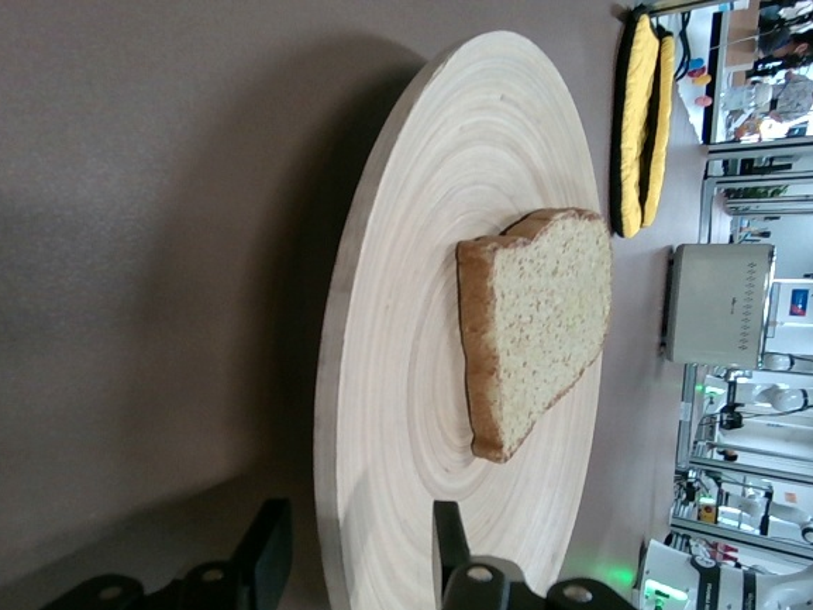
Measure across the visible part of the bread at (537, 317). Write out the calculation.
Actual size ~ 11.2 cm
Opposite edges: (532, 214), (542, 415)
Size in the image = sqrt((542 - 532)**2 + (415 - 214)**2) = 201 px
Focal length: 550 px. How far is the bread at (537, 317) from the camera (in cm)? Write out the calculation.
Distance from the camera = focal length * actual size / size in the image = 550 * 11.2 / 201 = 30.6 cm
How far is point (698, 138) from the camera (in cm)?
141.8
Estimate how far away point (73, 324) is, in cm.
12.9
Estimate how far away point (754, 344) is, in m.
1.035
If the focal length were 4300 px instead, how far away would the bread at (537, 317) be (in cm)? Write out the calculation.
Distance from the camera = focal length * actual size / size in the image = 4300 * 11.2 / 201 = 239.6 cm
